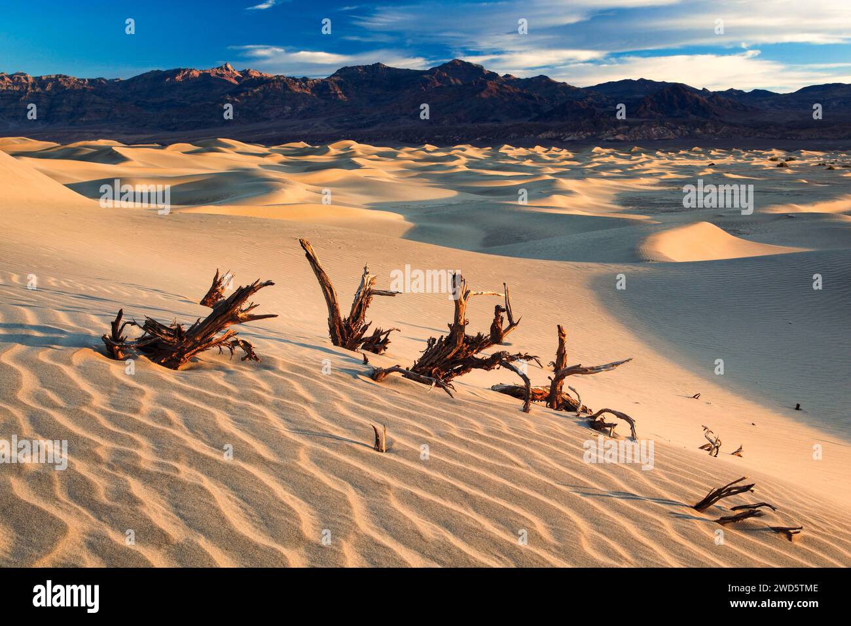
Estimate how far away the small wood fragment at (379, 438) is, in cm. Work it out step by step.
Edge pixels: (376, 425), (380, 452)
Physical size ≈ 12.6 cm
Apparent size = √((380 − 376)² + (452 − 425)²) = 27 px
Focal length ≈ 630 px
Distance from the camera = focal length × physical size ÷ apparent size = 630 × 12.6 ÷ 27 = 294.0 cm
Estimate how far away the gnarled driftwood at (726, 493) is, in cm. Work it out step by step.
Edge pixels: (691, 507), (754, 483)
Physical size ≈ 31.3 cm
Apparent size = √((754 − 691)² + (507 − 483)²) = 67 px
Distance from the camera = focal length × physical size ÷ apparent size = 630 × 31.3 ÷ 67 = 294.3 cm
